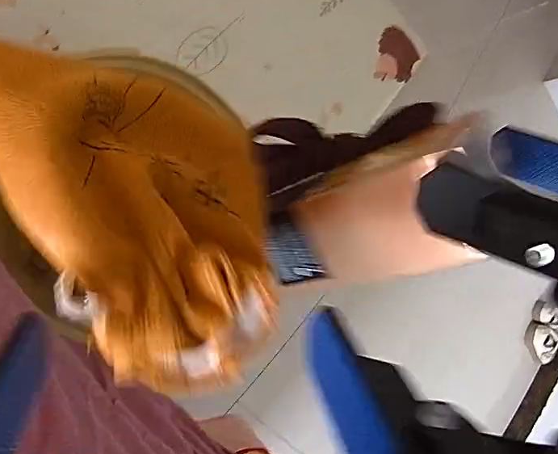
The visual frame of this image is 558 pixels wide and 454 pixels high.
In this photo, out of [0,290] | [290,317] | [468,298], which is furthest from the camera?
[468,298]

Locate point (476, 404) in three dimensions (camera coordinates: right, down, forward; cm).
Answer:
(51.5, 44.3, 113.4)

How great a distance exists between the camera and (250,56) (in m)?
0.800

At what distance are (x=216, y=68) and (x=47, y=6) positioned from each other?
0.946 ft

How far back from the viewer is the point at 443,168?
0.121m

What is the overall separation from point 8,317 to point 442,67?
106.1cm

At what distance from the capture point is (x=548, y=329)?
119.8 centimetres

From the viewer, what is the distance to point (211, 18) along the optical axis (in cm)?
76.5

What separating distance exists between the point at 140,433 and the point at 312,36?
76.1 centimetres

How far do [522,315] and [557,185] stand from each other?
1.225 metres

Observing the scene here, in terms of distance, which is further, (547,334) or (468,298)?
(547,334)

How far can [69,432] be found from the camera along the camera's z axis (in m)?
0.205

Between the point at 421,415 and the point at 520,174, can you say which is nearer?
the point at 421,415

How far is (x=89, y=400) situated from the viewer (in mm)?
252

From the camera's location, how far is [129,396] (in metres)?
0.327

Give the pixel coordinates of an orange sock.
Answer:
(127, 187)

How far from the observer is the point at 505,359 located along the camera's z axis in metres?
1.184

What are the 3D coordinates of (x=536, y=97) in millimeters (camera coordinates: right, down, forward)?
(760, -349, 1264)
